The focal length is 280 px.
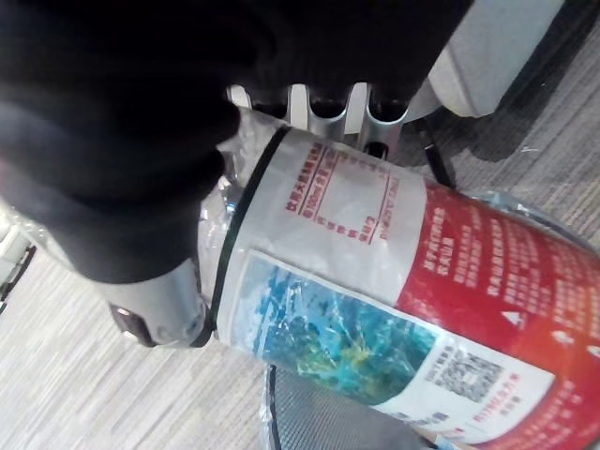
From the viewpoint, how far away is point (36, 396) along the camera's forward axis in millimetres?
1245

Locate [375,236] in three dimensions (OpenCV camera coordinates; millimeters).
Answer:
(23, 1, 78)

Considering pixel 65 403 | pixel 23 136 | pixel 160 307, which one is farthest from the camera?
pixel 65 403

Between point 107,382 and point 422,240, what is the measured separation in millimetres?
1118

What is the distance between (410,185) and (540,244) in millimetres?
43

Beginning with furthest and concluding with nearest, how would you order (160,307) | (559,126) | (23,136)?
1. (559,126)
2. (160,307)
3. (23,136)

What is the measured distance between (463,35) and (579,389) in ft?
1.034

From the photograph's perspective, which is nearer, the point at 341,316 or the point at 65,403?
the point at 341,316

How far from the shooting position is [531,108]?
17.29 inches

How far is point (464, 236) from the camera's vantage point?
8.1 cm

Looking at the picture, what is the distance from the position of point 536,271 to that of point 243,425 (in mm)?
551

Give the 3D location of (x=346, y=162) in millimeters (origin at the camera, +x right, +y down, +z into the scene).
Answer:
(16, -22, 87)

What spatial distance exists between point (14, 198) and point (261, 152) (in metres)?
0.055

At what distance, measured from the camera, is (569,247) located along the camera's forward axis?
90mm

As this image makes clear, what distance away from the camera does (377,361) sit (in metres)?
0.078

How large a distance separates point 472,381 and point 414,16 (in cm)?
8.5

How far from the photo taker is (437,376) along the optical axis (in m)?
0.076

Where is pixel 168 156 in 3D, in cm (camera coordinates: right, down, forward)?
(-2.1, -1.3, 4.7)

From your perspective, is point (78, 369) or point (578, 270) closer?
point (578, 270)

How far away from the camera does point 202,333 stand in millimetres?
84

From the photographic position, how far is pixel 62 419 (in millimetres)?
962

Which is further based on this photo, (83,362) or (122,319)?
(83,362)

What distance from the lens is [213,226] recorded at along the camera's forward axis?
0.254ft
